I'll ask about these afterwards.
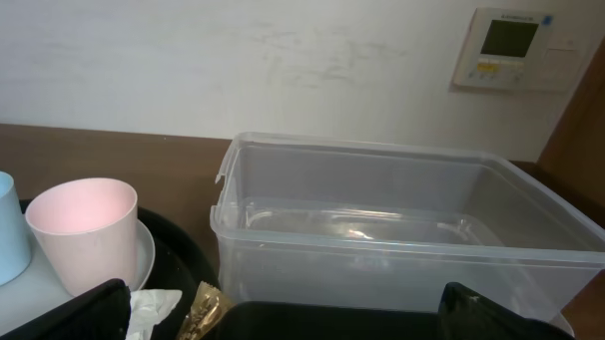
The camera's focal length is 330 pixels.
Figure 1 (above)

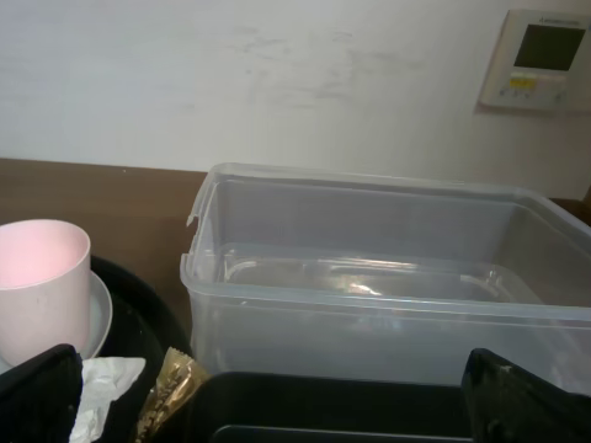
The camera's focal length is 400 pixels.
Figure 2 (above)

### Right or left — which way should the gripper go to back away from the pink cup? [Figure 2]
right

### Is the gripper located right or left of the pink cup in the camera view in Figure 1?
right

